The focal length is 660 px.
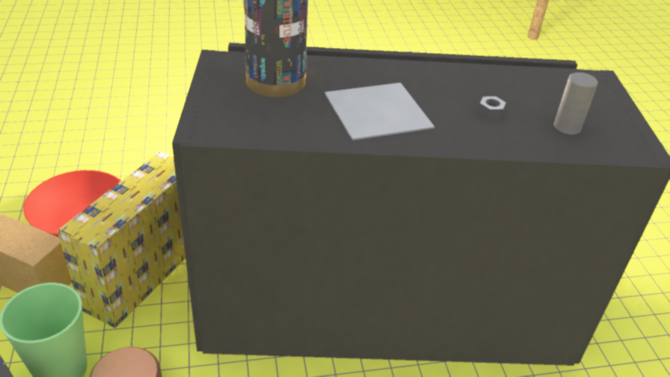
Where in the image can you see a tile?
[377,111]

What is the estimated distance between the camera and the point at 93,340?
88.0cm

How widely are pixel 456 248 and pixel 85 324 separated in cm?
51.5

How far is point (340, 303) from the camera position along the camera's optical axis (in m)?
0.811

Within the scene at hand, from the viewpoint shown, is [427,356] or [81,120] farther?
[81,120]

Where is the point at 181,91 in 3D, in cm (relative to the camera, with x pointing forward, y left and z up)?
(137.0, 31.9, 20.1)

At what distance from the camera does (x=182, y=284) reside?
0.965 m

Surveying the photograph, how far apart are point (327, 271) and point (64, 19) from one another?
45.43 inches

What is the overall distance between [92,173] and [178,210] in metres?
0.242

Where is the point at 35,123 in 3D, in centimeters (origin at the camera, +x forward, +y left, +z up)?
(125.3, 56.9, 12.4)

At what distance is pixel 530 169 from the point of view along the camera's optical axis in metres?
0.679

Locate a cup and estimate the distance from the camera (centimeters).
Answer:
[43, 322], 82.8 centimeters

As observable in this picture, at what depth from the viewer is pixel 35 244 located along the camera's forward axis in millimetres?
898

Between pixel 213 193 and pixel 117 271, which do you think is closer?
pixel 213 193

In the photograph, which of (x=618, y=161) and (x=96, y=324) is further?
(x=96, y=324)

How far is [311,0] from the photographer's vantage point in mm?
1756

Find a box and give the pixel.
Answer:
[29, 256]

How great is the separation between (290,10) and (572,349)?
56.9cm

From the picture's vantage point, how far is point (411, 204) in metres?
0.709

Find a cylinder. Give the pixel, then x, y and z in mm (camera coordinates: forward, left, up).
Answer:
[575, 103], at (690, -252, 89)

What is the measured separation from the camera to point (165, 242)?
937mm
